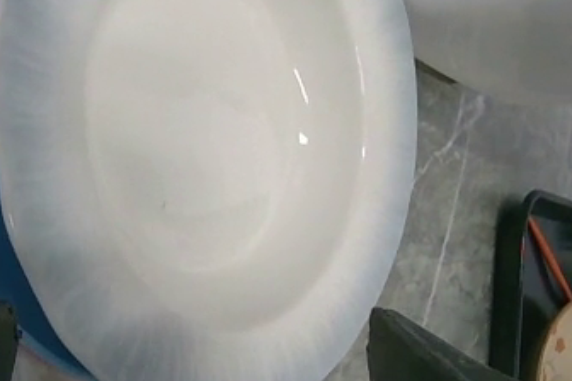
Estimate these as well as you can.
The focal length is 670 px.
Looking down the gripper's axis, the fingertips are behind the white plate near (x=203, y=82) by 121 mm.
